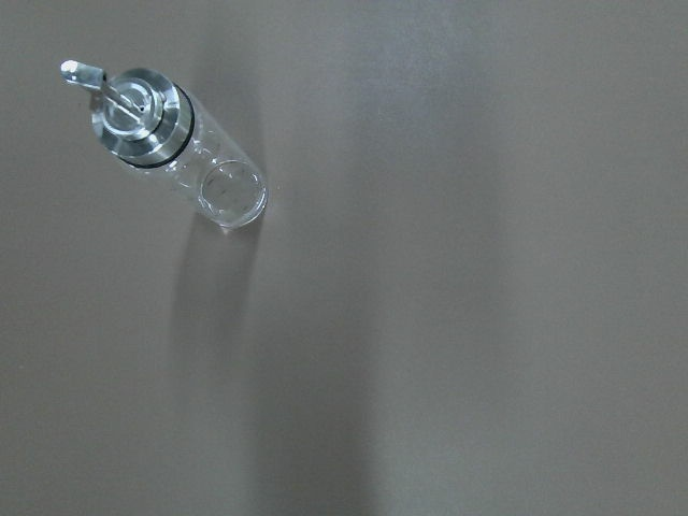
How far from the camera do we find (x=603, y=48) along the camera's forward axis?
41.7 centimetres

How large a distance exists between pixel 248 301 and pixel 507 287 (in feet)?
0.699

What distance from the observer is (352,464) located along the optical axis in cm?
39.3

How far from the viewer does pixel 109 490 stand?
407 millimetres

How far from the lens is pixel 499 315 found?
0.398m

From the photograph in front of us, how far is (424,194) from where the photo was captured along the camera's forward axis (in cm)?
41.6

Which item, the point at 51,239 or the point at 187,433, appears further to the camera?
the point at 51,239

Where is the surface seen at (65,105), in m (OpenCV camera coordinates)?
(-0.257, -0.138, 0.455)

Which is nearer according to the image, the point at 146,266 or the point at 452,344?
the point at 452,344

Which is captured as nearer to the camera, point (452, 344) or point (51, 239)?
point (452, 344)

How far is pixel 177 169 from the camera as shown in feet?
0.957

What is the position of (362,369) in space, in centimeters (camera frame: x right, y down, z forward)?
(1.4, 9.1, 40.2)

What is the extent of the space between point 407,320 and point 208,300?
16.8 centimetres

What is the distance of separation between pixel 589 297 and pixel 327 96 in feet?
0.899

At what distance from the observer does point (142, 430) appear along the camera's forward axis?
41.1 centimetres

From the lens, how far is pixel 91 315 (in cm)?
42.7

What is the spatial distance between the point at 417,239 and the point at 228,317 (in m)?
0.171

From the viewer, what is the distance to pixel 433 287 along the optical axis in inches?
15.96

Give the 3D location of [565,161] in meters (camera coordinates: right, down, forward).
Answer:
(0.181, -0.078, 0.409)

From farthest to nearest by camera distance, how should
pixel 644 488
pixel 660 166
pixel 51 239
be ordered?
pixel 51 239 → pixel 660 166 → pixel 644 488

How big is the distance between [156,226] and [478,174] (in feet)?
0.916

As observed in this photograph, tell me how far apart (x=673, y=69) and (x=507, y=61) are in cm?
13.5

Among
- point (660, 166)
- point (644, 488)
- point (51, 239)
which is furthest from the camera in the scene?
point (51, 239)
